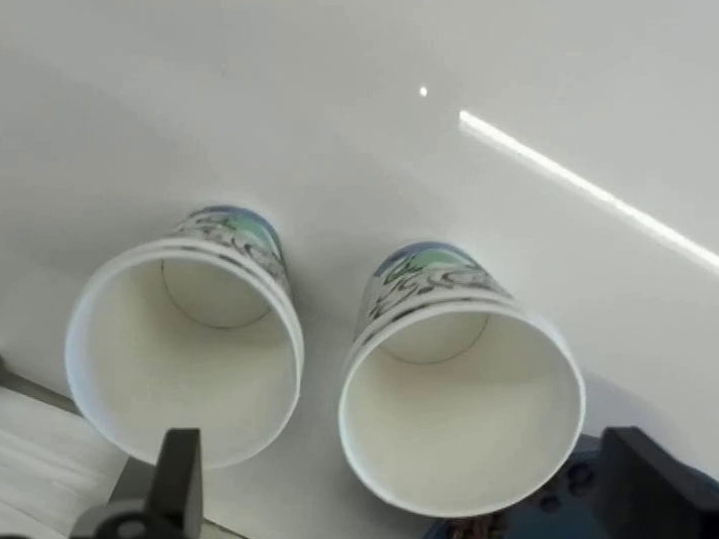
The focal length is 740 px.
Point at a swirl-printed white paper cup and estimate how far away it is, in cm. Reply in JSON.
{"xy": [463, 396], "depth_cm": 34.6}
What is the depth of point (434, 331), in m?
0.37
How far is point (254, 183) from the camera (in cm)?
35.8
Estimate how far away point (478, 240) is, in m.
0.36
